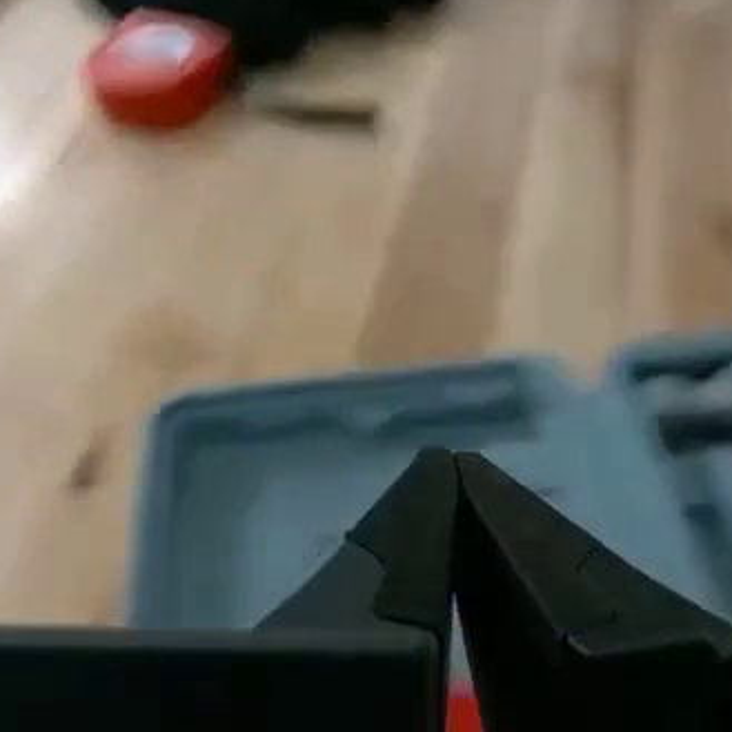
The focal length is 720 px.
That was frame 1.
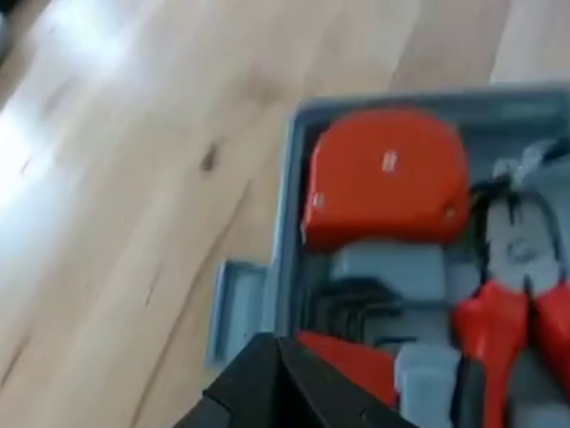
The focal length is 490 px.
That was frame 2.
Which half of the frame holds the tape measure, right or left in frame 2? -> Right.
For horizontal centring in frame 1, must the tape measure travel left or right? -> Right.
